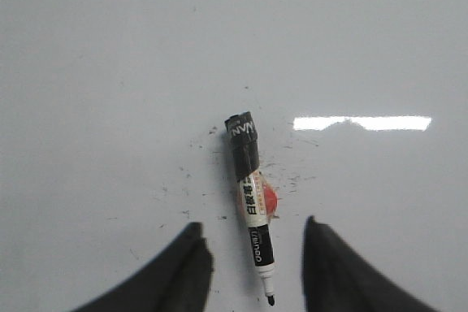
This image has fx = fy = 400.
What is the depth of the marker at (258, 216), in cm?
28.6
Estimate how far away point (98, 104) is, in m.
0.305
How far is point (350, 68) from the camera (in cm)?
30.1
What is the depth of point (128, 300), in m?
0.076
